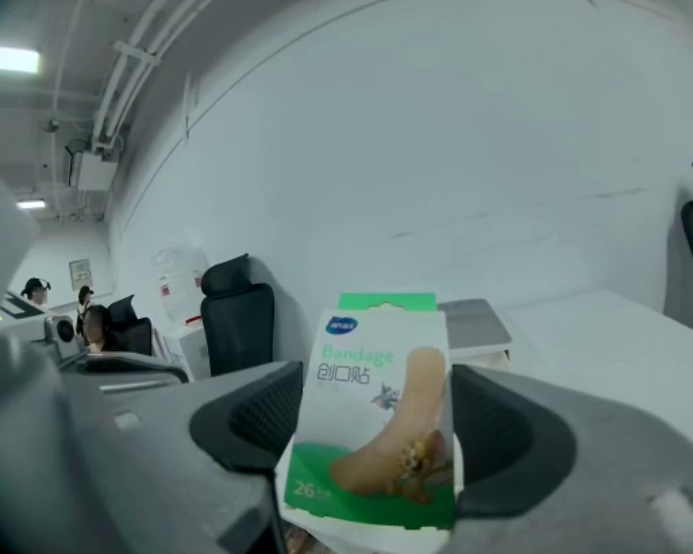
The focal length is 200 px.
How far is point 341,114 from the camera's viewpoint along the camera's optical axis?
0.654m

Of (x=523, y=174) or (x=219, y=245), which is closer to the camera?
(x=523, y=174)

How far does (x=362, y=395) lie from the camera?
0.089 m

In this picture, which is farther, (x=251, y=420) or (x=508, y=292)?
(x=508, y=292)

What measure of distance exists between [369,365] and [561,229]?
753 mm

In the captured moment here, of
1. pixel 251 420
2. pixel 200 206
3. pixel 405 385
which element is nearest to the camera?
pixel 251 420

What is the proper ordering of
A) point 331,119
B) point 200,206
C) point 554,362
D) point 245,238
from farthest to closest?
1. point 200,206
2. point 245,238
3. point 331,119
4. point 554,362

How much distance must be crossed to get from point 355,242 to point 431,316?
0.641 metres

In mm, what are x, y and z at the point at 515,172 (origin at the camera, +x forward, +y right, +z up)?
(453, 515, 322)

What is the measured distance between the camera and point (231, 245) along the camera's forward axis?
1.021m

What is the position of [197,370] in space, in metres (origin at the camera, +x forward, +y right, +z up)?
(0.990, -0.837, -0.527)

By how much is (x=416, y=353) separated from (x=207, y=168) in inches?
57.99

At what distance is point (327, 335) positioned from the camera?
4.15 inches

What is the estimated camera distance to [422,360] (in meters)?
0.088

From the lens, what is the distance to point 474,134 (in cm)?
48.1

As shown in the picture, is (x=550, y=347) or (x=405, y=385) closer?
(x=405, y=385)

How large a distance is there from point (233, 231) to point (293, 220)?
1.364ft

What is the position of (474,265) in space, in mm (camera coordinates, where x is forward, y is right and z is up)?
(567, 404, 32)

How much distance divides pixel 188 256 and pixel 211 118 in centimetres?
87.8

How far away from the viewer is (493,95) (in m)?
0.417

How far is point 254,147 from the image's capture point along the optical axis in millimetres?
856

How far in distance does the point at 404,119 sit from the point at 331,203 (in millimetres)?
401

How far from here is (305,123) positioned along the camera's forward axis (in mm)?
722
